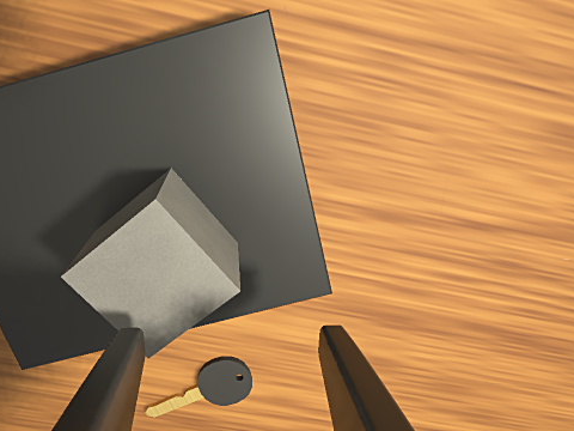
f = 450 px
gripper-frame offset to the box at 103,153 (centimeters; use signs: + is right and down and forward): -4.8, -4.7, 5.2
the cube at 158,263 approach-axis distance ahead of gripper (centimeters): 1.1
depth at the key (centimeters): 23.3
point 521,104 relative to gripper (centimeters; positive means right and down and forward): 12.5, -6.0, 7.8
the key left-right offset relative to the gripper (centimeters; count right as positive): -1.1
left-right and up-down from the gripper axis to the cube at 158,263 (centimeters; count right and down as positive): -2.3, -2.2
